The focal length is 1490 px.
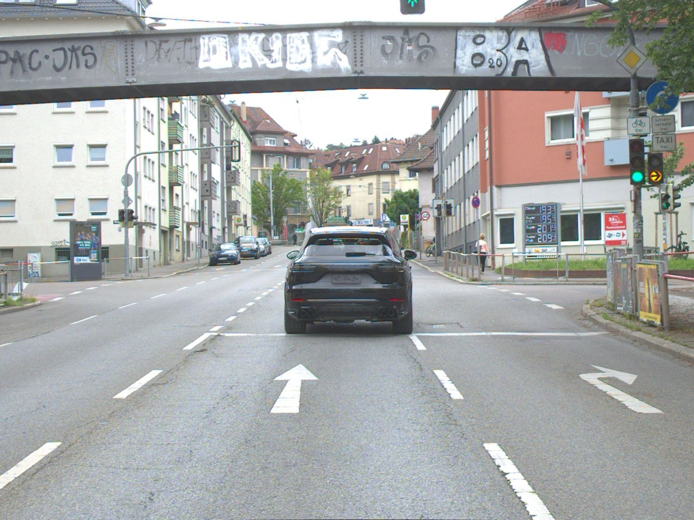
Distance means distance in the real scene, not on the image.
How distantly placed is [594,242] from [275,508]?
183 ft

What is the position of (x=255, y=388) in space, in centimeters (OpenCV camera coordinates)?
(-92, 129, 1502)

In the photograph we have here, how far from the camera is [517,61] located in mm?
32462

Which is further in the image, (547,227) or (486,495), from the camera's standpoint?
(547,227)

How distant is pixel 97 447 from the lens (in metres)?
10.8

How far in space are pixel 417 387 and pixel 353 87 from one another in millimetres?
20382

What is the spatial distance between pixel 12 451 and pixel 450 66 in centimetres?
2294

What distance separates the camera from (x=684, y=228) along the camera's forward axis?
5260 cm

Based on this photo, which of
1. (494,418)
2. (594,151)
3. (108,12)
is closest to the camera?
(494,418)

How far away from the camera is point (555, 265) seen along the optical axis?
52.1 meters

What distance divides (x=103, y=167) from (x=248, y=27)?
41.8 m

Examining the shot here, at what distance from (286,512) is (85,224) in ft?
217

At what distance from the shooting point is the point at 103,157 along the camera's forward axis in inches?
2881

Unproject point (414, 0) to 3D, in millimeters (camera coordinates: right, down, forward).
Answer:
(1194, -4556, 26184)

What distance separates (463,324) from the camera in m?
25.6

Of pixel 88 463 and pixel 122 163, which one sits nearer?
pixel 88 463

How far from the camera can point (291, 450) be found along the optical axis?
10.6 m

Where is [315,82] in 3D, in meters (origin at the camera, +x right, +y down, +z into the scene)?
(-0.73, -4.12, 34.67)

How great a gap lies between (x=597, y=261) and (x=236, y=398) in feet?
127

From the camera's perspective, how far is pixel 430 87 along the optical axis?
34682mm

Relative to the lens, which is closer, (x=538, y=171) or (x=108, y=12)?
(x=538, y=171)

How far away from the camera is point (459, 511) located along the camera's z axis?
8369mm

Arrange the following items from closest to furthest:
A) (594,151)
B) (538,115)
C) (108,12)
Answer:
(594,151)
(538,115)
(108,12)
